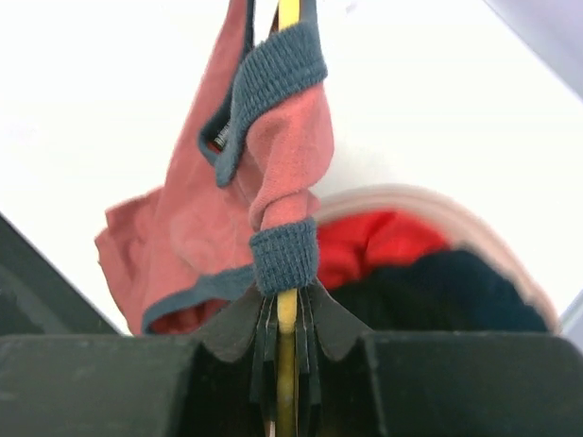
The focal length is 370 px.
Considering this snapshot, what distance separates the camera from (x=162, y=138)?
19.69 inches

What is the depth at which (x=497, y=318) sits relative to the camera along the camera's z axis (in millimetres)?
375

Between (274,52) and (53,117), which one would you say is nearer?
(274,52)

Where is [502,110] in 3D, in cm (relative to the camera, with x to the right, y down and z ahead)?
(31.4, -16.1, 55.2)

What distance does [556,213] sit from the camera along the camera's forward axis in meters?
0.545

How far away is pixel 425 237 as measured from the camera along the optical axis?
1.428ft

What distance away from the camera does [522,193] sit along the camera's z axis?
54.3cm

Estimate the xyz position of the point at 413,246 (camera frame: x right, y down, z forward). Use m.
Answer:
(0.142, 0.033, 0.432)

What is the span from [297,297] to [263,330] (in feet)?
0.077

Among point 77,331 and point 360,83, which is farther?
point 360,83

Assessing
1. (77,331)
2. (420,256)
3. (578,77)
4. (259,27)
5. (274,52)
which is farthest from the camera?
(578,77)

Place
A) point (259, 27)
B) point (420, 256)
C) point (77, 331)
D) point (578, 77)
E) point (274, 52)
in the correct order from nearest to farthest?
1. point (274, 52)
2. point (420, 256)
3. point (77, 331)
4. point (259, 27)
5. point (578, 77)

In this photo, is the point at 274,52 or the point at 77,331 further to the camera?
the point at 77,331

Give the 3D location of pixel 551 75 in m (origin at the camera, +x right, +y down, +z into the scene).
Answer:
(0.398, -0.220, 0.567)

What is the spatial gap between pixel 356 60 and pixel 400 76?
0.068 metres

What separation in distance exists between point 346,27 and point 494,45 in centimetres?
23.0

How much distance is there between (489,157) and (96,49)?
576 millimetres

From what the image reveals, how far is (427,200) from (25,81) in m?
0.537

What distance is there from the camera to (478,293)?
14.93 inches

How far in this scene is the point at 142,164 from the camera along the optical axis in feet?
1.623

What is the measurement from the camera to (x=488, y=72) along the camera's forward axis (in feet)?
1.824

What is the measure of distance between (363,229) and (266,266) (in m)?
0.339

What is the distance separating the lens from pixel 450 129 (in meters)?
0.541
